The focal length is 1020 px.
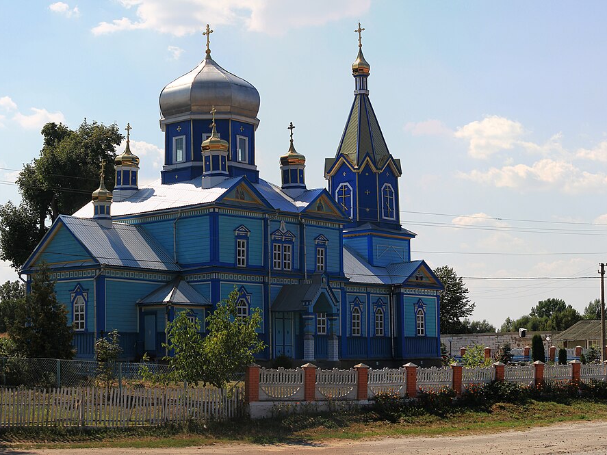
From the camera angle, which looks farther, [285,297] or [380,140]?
[380,140]

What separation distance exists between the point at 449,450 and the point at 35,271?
21.3 metres

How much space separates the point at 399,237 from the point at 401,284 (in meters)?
4.17

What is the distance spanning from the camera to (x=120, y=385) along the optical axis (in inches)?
1032

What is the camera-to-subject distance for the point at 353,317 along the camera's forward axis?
46.0m

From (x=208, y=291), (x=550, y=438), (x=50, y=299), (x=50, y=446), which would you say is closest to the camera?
(x=50, y=446)

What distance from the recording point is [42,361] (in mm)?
28735

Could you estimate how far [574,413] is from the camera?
31166mm

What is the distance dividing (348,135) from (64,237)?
18.5 metres

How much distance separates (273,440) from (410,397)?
6221 mm

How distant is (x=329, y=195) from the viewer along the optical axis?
145 ft

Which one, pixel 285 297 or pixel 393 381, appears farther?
pixel 285 297

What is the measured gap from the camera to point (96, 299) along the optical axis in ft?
121

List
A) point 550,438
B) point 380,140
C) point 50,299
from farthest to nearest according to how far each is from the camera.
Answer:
point 380,140, point 50,299, point 550,438

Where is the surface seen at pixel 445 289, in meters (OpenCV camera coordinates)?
(10.43, 4.57, 74.43)

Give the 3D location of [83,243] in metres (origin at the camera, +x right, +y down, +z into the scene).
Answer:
(-8.12, 0.58, 37.62)

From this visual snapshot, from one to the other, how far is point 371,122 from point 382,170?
2723 millimetres

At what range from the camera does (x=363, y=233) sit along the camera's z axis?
50.4m

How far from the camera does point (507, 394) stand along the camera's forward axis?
31.1 m

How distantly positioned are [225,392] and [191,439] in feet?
7.24

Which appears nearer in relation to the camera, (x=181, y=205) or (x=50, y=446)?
(x=50, y=446)

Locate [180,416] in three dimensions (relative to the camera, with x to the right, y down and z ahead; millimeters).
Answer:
(-2916, 4472, 24082)

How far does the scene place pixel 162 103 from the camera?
45.7 metres
